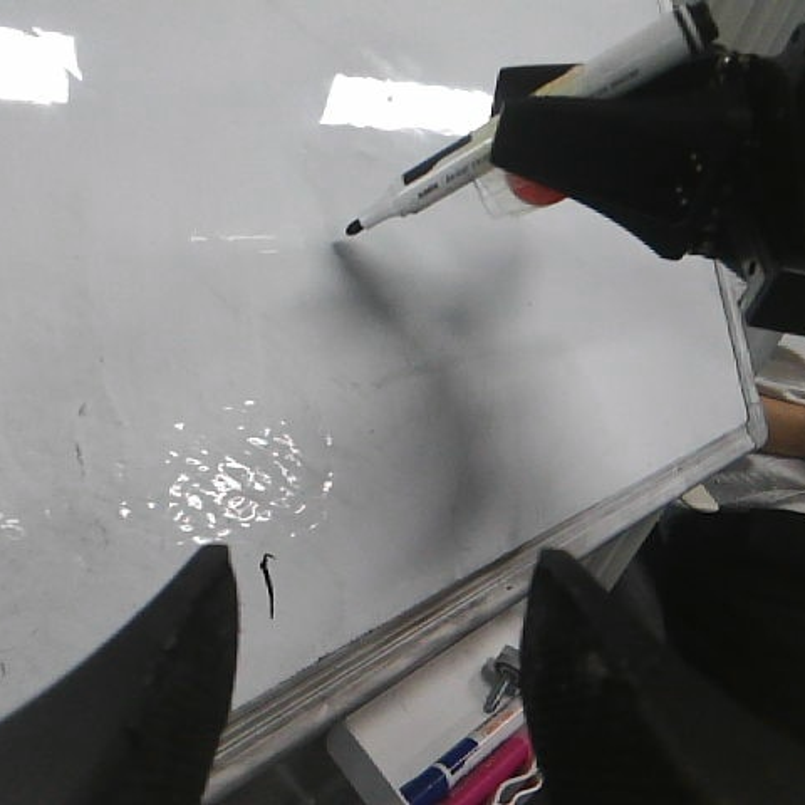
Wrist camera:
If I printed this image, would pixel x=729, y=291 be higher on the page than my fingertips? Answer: yes
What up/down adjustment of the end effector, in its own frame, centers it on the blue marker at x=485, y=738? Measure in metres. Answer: 0.300 down
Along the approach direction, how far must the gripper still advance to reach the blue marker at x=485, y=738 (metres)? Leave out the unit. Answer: 0.281
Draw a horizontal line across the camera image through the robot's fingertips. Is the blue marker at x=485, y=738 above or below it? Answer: below
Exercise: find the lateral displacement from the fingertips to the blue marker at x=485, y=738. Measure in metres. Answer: 0.061 right
